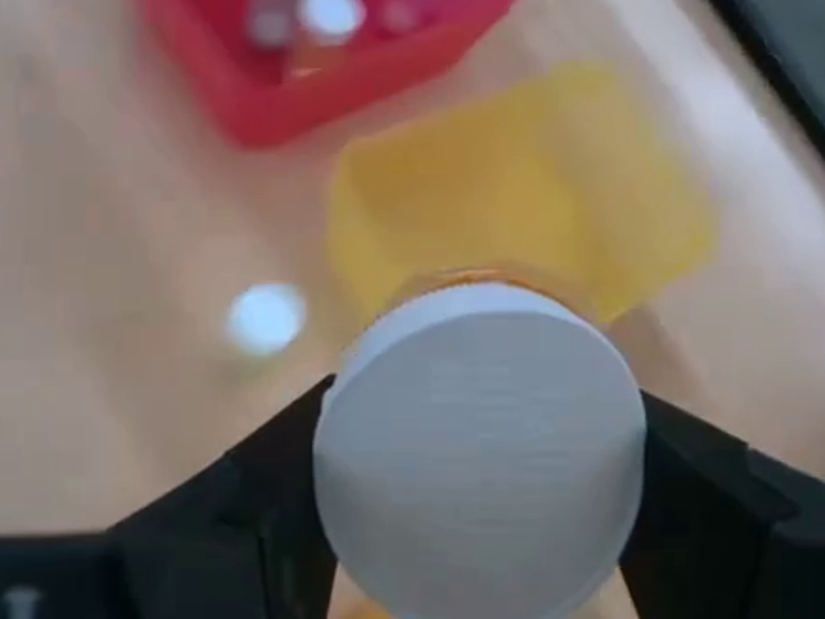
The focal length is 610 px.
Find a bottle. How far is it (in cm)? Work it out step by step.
Position in the image: (332, 12)
Endpoints: (295, 29), (355, 37)
Size in pixels = √((355 − 295)² + (37 − 29)²) = 61 px
True size ≈ 2.9 cm
Distance from the camera = focal length × true size / size in pixels = 610 × 2.9 / 61 = 29.0 cm
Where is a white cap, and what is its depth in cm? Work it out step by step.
Position in the image: (479, 443)
Endpoints: (315, 460), (642, 460)
Size in pixels = 642 − 315 = 327 px
True size ≈ 4.4 cm
Distance from the camera = focal length × true size / size in pixels = 610 × 4.4 / 327 = 8.2 cm
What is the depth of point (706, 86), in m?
0.479
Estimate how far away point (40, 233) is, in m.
0.275
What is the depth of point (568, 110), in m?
0.365
